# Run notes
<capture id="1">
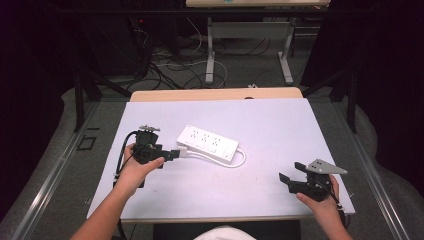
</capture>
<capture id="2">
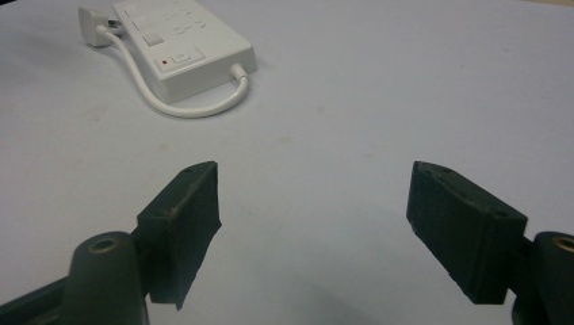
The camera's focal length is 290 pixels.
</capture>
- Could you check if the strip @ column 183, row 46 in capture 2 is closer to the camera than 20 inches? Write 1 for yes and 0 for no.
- 1
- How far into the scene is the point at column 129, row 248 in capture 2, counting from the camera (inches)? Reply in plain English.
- 2.5 inches.
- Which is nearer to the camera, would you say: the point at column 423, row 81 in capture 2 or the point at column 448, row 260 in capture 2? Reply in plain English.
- The point at column 448, row 260 in capture 2 is closer.
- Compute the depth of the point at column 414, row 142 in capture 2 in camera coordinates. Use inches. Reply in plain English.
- Close to 7.5 inches.
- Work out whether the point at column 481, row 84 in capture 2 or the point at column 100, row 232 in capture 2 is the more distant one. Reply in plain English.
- The point at column 481, row 84 in capture 2 is further away.
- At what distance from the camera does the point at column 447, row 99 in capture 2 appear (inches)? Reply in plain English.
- Approximately 8.6 inches.
